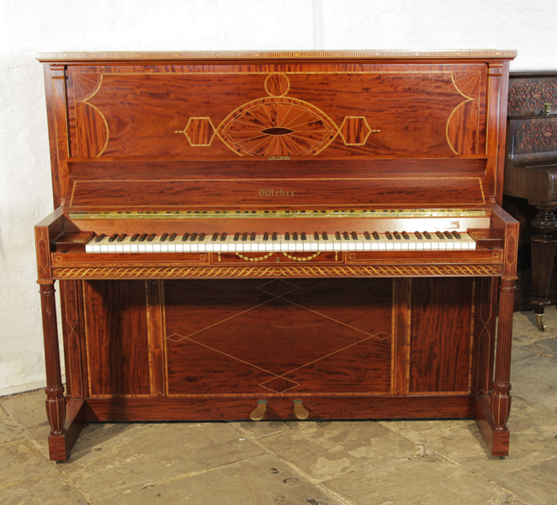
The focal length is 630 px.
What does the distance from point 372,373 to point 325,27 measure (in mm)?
1976

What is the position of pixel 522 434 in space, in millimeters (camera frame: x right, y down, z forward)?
(1069, 796, 2760)

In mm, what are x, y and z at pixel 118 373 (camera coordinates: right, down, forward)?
(-721, 543, 2838)

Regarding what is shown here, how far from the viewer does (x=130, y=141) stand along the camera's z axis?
8.67 feet

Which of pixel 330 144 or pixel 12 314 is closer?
pixel 330 144

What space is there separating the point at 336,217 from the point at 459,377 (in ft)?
3.11

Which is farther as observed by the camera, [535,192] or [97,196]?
[535,192]

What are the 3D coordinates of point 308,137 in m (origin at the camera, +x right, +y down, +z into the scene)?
(0.12, -0.48, 2.64)

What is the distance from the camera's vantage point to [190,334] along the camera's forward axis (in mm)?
2793

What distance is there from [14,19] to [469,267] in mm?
2339

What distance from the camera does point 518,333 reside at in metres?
3.96

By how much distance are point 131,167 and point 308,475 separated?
143 centimetres

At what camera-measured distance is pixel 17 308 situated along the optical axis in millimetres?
3207

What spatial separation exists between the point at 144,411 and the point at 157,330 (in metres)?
0.40

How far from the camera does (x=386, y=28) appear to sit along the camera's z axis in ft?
12.4

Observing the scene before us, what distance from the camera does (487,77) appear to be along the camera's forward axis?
2605 mm

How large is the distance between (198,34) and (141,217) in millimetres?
1218

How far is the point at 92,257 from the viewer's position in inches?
94.0

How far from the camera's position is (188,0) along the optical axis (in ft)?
10.6

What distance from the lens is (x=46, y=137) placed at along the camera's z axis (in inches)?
122

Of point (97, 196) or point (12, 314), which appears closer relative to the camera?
point (97, 196)
